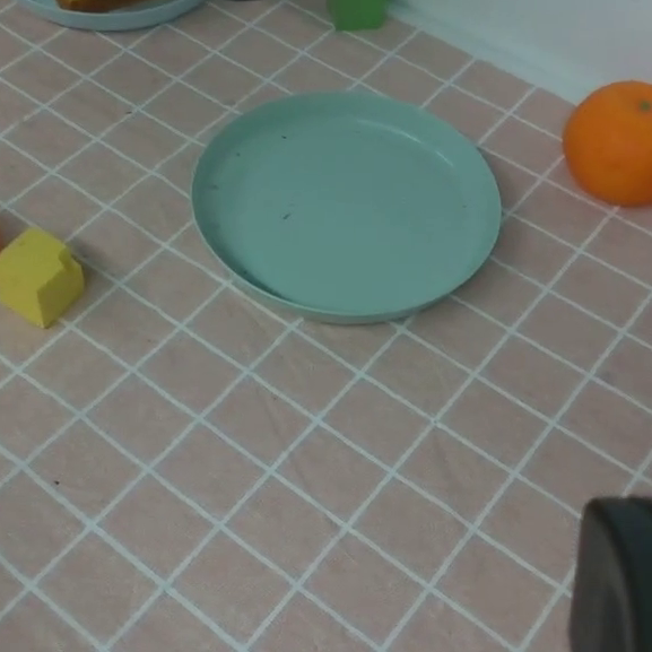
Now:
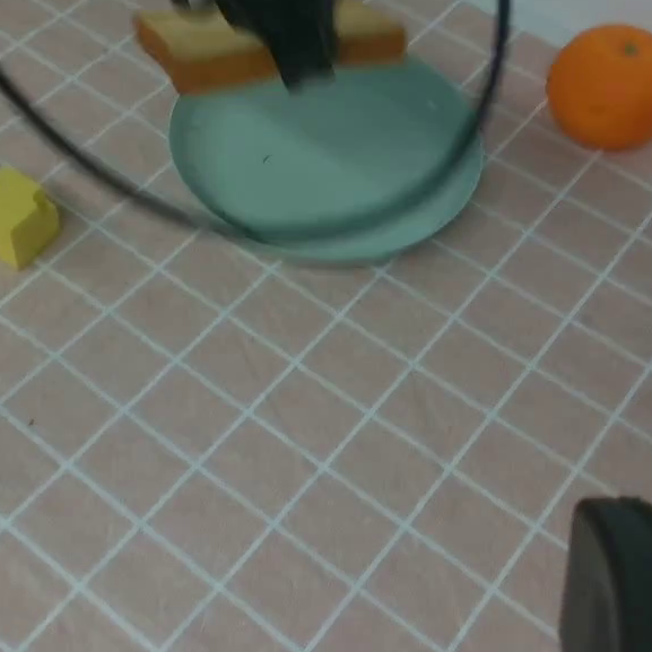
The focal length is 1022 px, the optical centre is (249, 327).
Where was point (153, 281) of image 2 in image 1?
[175, 340]
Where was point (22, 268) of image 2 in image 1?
[47, 327]
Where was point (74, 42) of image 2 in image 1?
[98, 103]
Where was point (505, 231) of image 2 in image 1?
[524, 287]
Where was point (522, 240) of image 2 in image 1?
[542, 296]
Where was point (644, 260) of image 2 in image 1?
out of view
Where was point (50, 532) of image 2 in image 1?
[75, 594]
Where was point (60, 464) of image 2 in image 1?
[85, 525]
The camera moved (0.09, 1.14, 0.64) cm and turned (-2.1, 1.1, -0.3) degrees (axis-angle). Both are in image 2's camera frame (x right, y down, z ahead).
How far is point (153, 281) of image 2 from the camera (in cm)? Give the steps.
In image 1: (175, 340)
Lens distortion: small
Corrected for the turn = (175, 340) rotated by (2.1, -1.1, 0.3) degrees = (155, 302)
Shift in y = 302 - 281 = 21 px
Pixels from centre = 302 - 327 = -25 px
Depth = (focal length * move down - pixels from centre * move ahead) / shift = (1022 * 1.14 - (-25) * 0.64) / 21 = (1165.08 - (-16)) / 21 = 1181.08 / 21 = 56.2 cm
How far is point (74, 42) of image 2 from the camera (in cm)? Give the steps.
In image 1: (98, 103)
Lens distortion: small
Corrected for the turn = (98, 103) rotated by (2.1, -1.1, 0.3) degrees = (78, 62)
Shift in y = 62 - 42 = 20 px
Pixels from centre = 62 - 327 = -265 px
Depth = (focal length * move down - pixels from centre * move ahead) / shift = (1022 * 1.14 - (-265) * 0.64) / 20 = (1165.08 - (-169.6)) / 20 = 1334.68 / 20 = 66.7 cm
